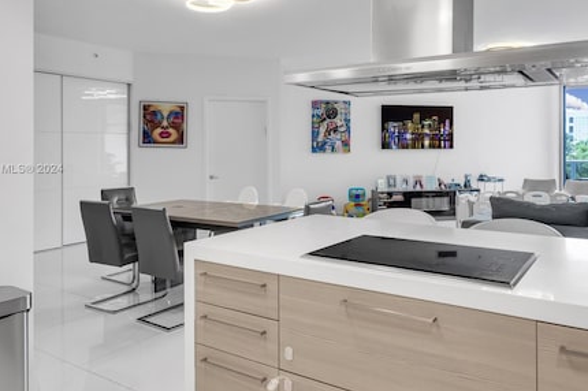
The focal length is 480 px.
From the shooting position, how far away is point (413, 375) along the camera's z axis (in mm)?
1350

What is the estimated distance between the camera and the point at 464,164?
826 centimetres

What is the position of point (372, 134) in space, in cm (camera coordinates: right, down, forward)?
(135, -104, 800)

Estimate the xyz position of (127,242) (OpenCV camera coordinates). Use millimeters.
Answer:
(-1273, 358, 3795)

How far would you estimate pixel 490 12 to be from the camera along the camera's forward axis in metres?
4.36

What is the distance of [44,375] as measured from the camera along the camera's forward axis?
8.76ft

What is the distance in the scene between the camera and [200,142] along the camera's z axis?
6.77m

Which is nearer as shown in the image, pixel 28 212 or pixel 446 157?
pixel 28 212

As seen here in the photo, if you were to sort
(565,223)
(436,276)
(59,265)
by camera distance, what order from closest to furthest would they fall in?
(436,276), (565,223), (59,265)

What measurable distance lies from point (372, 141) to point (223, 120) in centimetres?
261

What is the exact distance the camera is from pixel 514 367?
3.86 feet

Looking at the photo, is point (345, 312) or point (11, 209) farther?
point (11, 209)

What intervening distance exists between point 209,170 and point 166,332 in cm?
384

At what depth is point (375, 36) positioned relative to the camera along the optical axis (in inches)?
77.1

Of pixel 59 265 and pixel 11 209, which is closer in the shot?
pixel 11 209

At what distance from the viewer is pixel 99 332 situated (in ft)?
10.7

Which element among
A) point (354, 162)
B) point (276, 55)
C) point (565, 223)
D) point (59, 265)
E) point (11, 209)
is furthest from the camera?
point (354, 162)

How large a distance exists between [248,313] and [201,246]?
1.02 ft

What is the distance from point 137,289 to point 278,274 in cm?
297

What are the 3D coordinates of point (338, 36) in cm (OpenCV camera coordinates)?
(53, -190, 557)

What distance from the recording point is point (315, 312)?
1.53m

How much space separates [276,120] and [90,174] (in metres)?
2.56

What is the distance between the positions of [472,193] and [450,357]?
698 cm
